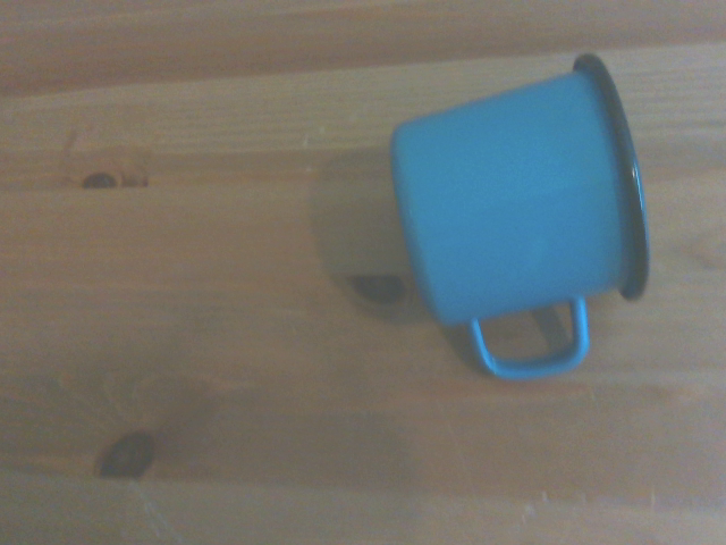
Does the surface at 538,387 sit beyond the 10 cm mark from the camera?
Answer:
Yes
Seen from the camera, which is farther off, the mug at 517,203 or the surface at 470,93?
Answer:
The surface at 470,93
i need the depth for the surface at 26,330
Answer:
~34.7 cm
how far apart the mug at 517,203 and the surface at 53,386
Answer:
~24.0 cm
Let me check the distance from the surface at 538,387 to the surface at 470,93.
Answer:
~14.4 cm
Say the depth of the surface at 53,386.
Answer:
~33.7 cm
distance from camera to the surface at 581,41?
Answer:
~33.1 cm
